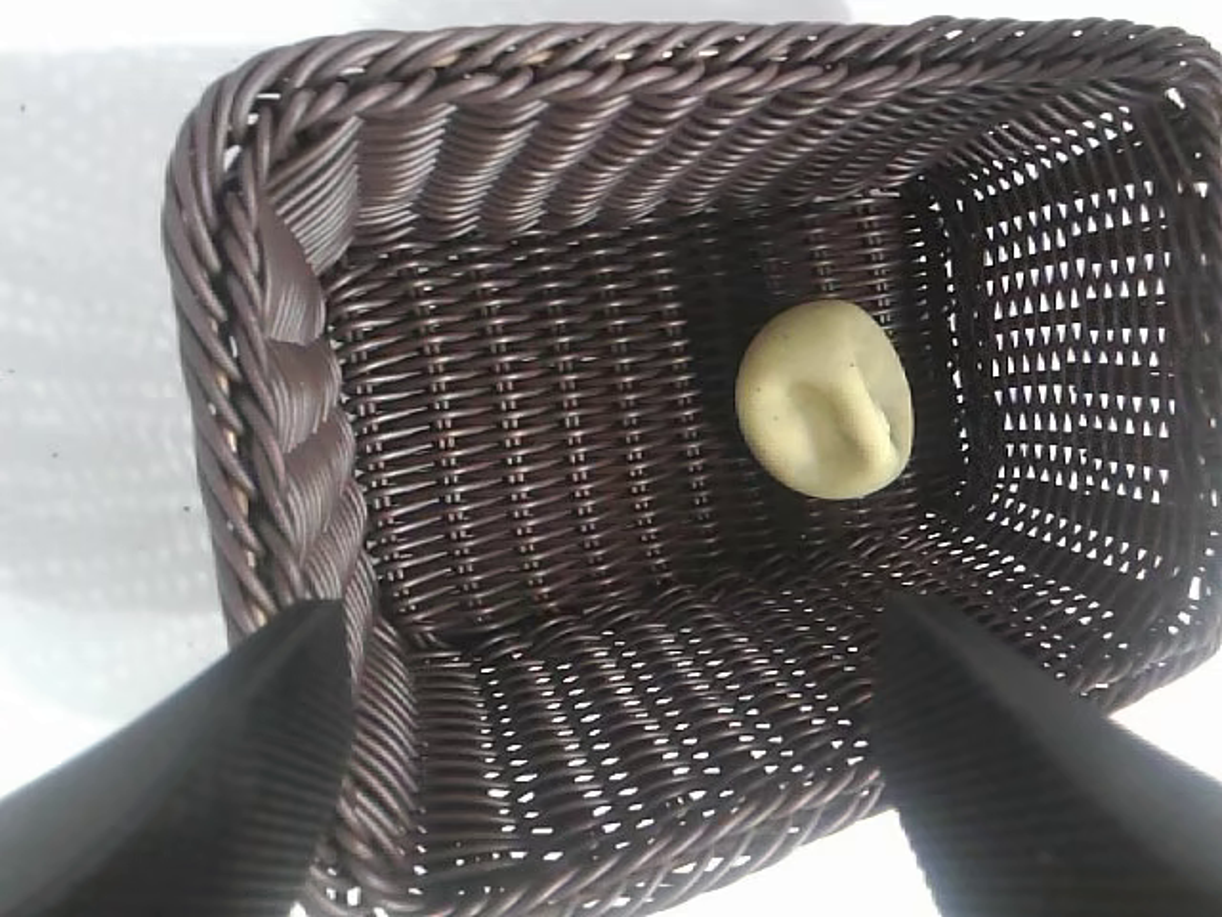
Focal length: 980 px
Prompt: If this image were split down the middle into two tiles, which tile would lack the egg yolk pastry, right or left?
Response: Left

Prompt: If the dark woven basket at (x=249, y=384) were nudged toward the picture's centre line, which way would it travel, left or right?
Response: Right

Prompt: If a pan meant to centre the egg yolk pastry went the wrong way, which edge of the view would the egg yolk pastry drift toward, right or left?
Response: Right

